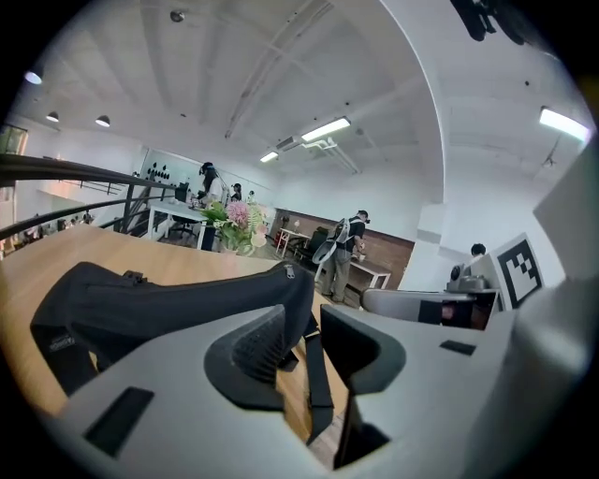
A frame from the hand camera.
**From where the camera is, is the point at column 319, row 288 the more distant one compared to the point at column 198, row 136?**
Nope

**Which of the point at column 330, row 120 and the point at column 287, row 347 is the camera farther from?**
The point at column 330, row 120

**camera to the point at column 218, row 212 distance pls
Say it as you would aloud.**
Thirty-eight centimetres

